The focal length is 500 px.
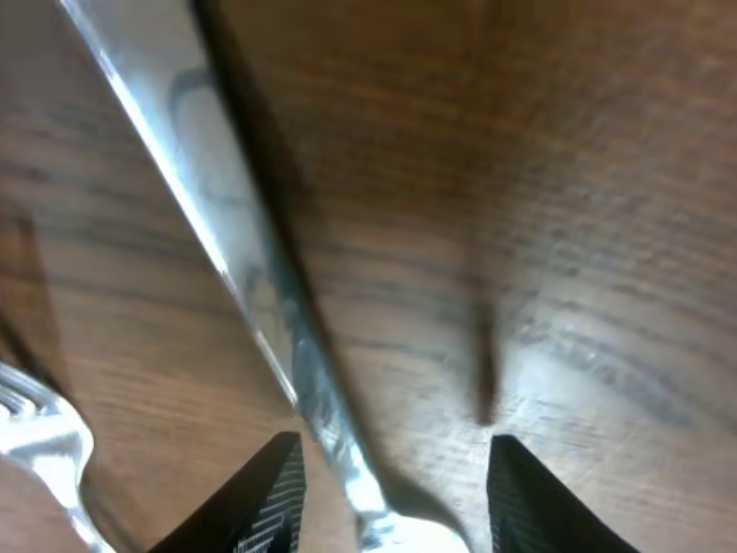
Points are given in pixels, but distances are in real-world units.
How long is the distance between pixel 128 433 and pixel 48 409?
17mm

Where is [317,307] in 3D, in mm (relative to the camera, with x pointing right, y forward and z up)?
(-9, 93, -6)

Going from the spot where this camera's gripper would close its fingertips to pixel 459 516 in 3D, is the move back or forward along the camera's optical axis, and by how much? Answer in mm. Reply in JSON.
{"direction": "forward", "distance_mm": 21}

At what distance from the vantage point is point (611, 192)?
3.10 inches

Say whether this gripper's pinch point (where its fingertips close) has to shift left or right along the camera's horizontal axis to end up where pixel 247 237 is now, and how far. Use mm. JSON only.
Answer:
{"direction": "left", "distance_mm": 25}

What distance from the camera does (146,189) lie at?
8.5 cm

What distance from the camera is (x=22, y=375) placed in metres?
0.11

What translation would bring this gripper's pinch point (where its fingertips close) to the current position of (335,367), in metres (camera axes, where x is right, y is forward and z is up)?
(-0.010, 0.004, 0.016)

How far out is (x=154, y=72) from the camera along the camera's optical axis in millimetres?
77

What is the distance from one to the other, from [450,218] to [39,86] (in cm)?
6.8

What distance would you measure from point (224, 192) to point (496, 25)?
0.05 metres

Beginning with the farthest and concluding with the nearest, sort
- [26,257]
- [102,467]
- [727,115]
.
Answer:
[102,467]
[26,257]
[727,115]

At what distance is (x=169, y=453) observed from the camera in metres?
0.11

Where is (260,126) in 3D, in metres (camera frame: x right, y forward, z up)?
(-0.017, 0.079, 0.023)

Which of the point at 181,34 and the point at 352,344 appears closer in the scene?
the point at 181,34

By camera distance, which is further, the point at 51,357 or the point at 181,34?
the point at 51,357

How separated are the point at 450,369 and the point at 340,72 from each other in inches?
2.26

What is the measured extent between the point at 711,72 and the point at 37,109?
0.338 ft

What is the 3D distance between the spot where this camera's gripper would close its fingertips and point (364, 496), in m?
0.03

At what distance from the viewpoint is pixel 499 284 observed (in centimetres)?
8.8

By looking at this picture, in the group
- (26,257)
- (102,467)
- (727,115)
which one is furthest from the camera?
(102,467)

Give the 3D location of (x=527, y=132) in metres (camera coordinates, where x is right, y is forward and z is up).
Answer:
(0.025, 0.076, 0.022)

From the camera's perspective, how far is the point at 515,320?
9.1 centimetres

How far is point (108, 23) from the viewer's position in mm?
74

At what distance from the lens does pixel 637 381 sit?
0.10 meters
